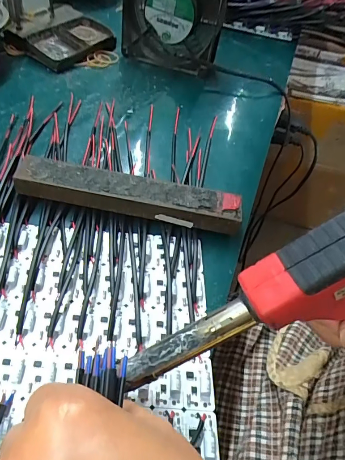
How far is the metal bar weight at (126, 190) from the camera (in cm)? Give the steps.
Opposite edges: (14, 173), (241, 216)
Physical size ≈ 19.9 cm
Apparent size = √((241 - 14)² + (216 - 173)²) = 231 px
Focal length ≈ 350 px
Distance = focal length × physical size / apparent size = 350 × 19.9 / 231 = 30.2 cm
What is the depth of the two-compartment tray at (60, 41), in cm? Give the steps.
Opposite edges: (7, 44), (105, 26)
Physical size ≈ 13.2 cm
Apparent size = √((105 - 7)² + (44 - 26)²) = 100 px
Distance = focal length × physical size / apparent size = 350 × 13.2 / 100 = 46.2 cm
